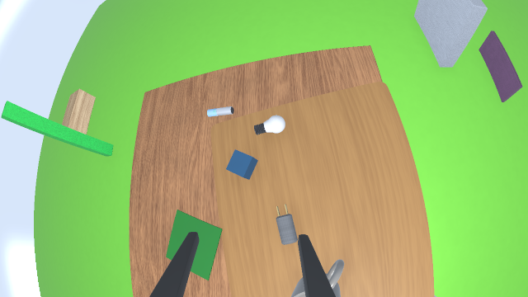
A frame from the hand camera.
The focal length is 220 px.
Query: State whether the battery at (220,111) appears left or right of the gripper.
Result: left
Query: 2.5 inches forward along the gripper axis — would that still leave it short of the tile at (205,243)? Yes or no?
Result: yes
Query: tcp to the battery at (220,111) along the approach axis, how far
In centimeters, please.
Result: 28.9 centimeters
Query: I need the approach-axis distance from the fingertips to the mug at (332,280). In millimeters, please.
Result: 41 millimeters
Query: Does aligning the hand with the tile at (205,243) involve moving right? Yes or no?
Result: no
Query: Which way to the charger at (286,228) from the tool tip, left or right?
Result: right
